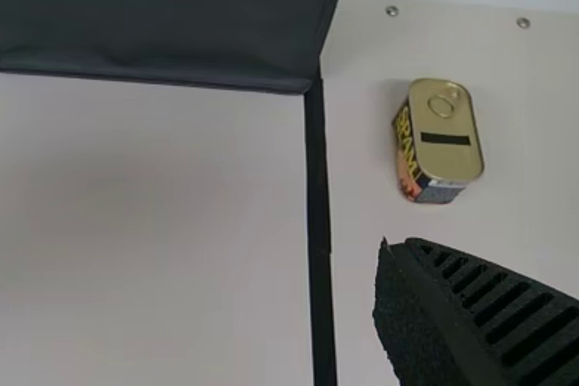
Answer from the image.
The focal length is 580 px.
The span of the small tin from edge to edge is 63 millimetres.
The maximum extent of the small tin is roughly 106 millimetres.
The small tin appears at a camera distance of 463 millimetres.
